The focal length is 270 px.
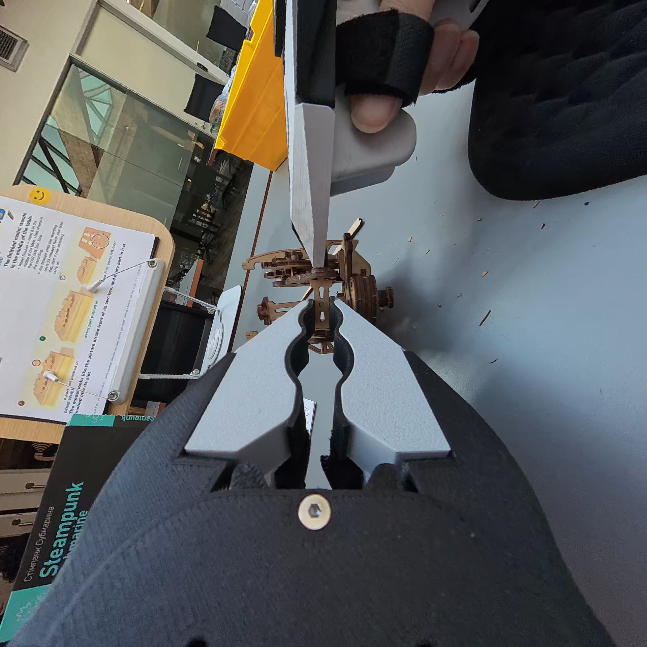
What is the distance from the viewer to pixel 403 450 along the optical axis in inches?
2.53

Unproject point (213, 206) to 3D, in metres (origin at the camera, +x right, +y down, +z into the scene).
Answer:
(-1.718, -1.829, 4.239)

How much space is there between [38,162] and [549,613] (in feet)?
16.099

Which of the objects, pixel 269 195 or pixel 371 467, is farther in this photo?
pixel 269 195

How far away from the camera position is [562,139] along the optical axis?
4.08 inches

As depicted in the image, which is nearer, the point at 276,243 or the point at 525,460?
the point at 525,460

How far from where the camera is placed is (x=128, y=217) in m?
0.408

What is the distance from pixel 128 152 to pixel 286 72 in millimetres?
4819

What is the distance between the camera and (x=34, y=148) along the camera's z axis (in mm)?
3086

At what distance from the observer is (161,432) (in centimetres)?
6.9

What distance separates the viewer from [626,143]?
91mm

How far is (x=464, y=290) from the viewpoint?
140 mm

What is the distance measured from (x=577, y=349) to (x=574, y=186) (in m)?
0.065

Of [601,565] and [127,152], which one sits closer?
[601,565]

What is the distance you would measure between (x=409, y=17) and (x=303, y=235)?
83 millimetres

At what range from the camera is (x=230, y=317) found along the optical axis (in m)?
0.492

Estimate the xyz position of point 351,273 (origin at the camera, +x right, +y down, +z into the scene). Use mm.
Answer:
(15, -26, 142)
